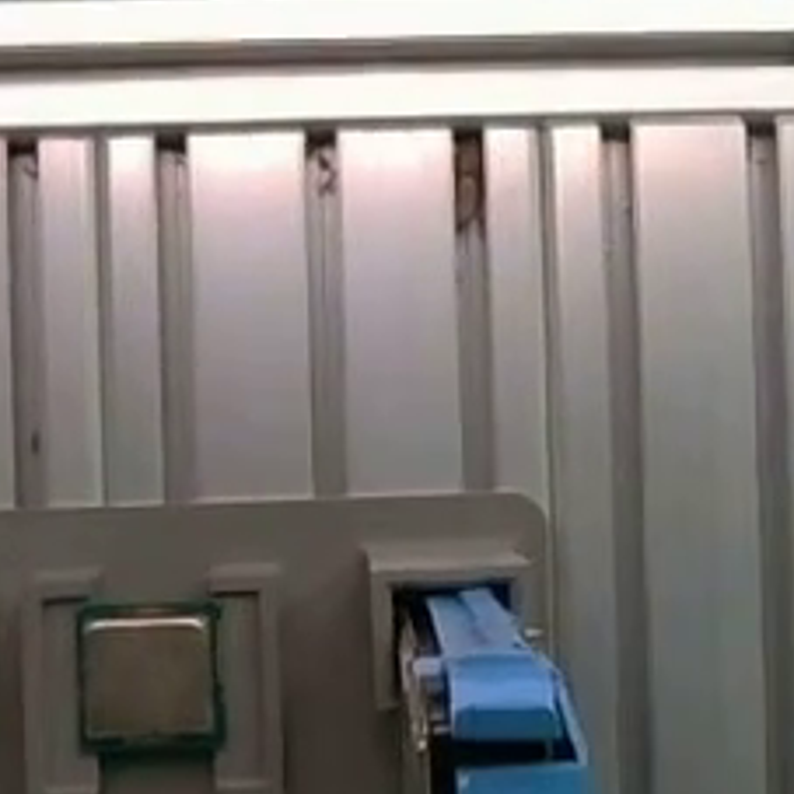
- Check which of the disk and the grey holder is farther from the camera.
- The grey holder
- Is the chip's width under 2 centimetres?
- Nope
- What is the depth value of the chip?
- 34.9 centimetres
